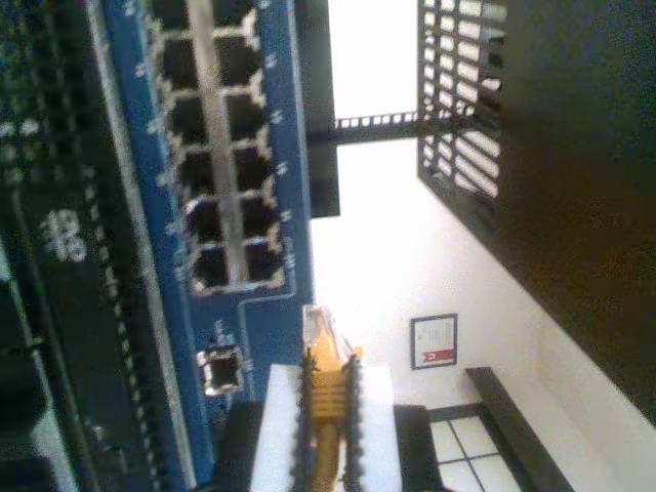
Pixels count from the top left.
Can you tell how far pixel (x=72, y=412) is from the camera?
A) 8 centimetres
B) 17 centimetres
B
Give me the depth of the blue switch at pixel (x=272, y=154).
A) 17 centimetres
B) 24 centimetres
A
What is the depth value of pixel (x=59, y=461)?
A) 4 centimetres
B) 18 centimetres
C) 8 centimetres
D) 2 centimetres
B
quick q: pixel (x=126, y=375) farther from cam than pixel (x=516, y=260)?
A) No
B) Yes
A
